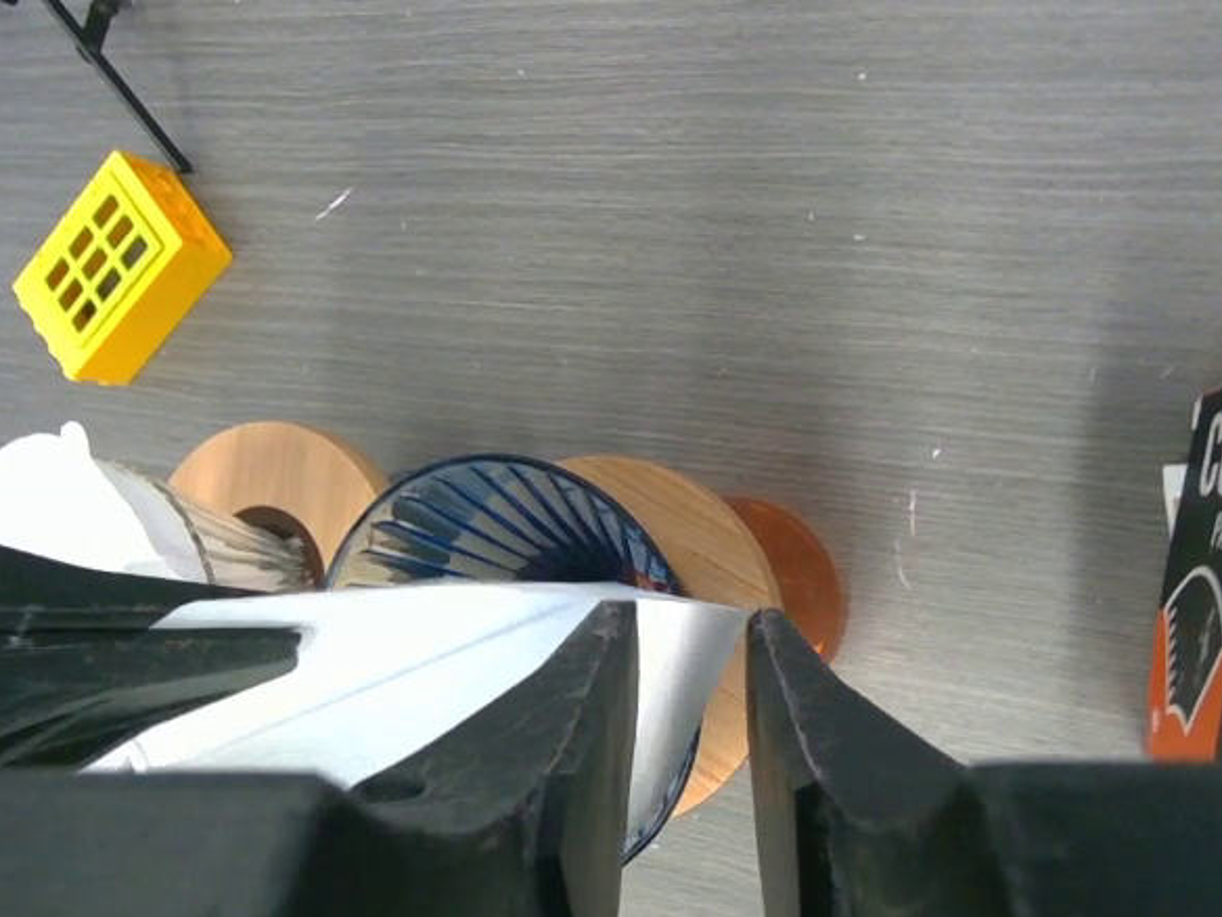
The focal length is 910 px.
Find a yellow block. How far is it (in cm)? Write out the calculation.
Position in the image: (116, 277)
Edges: (50, 352), (185, 189)
Apparent size = √((185 − 50)² + (352 − 189)²) = 212 px
Actual size ≈ 10.7 cm
Distance from the camera = focal length × actual size ÷ apparent size = 910 × 10.7 ÷ 212 = 45.9 cm
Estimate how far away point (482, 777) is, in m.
0.077
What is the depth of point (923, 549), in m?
0.355
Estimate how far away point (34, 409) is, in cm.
50.2
